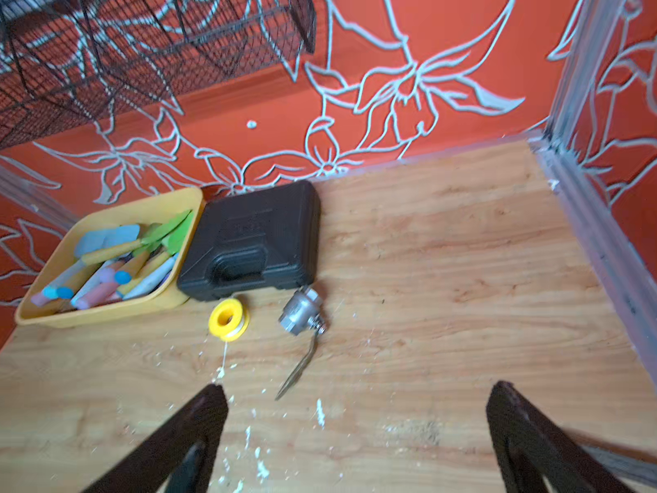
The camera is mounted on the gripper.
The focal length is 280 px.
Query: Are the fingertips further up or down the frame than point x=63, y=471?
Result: The fingertips are further up in the frame.
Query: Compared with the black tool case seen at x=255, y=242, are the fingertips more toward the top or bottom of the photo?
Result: The fingertips are nearer the bottom of the photo than the black tool case seen at x=255, y=242.
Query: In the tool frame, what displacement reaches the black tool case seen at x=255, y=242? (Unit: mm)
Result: Shift 175 millimeters left, 121 millimeters down and 349 millimeters forward.
